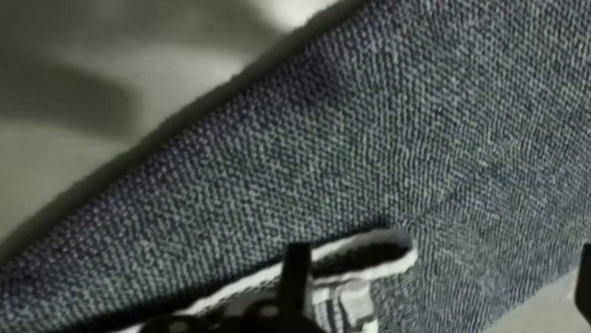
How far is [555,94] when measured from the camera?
0.840 feet

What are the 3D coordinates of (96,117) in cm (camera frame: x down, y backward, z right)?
(-1.8, -21.3, -7.6)

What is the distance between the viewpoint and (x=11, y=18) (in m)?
0.190

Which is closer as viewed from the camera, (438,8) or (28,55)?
(28,55)

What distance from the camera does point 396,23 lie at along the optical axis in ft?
0.732

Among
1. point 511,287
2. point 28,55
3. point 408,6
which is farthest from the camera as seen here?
point 511,287

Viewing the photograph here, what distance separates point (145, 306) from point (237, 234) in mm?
48

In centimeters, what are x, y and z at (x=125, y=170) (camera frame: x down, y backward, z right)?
(0.2, -22.7, -6.9)

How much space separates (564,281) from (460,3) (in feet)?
0.878

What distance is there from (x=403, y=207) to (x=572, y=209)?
12.5 cm

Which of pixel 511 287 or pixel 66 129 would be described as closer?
pixel 66 129

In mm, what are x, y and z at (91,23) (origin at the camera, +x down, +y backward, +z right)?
(-50, -199, -71)

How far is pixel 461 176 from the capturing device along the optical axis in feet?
0.854

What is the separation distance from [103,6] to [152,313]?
0.122 m

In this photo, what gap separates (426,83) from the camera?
231 millimetres

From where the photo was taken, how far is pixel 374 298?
0.905 ft

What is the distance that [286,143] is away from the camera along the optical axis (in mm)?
223

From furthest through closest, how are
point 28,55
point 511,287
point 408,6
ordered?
point 511,287 > point 408,6 > point 28,55

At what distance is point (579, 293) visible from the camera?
15.5 cm

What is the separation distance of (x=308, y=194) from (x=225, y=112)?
0.050m

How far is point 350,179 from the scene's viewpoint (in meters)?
0.238

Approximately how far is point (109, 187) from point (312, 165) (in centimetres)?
8.3
